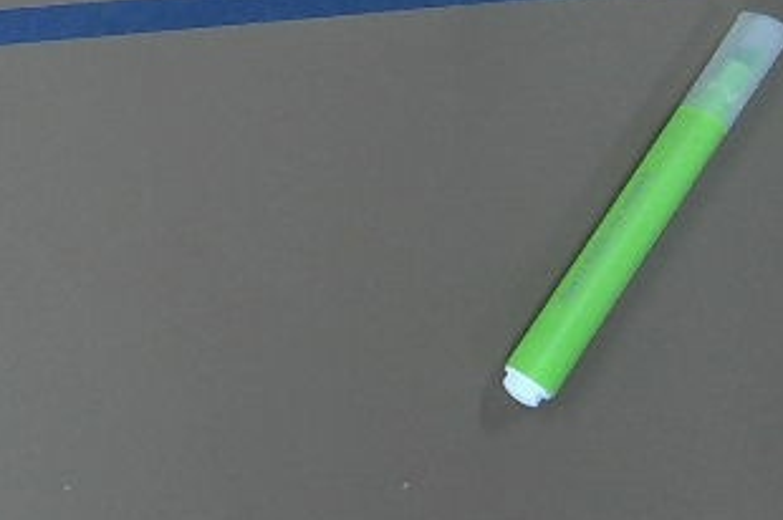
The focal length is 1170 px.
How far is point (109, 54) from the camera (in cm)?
33.5
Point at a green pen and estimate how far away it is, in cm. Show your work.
Pixel: (668, 170)
Edges: (516, 400), (771, 18)
Size in pixels = sqrt((771 - 516)^2 + (400 - 18)^2) = 459 px
Actual size ≈ 13.5 cm
Depth = focal length * actual size / size in pixels = 1170 * 13.5 / 459 = 34.4 cm
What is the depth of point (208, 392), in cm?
33.4
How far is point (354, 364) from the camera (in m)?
0.34
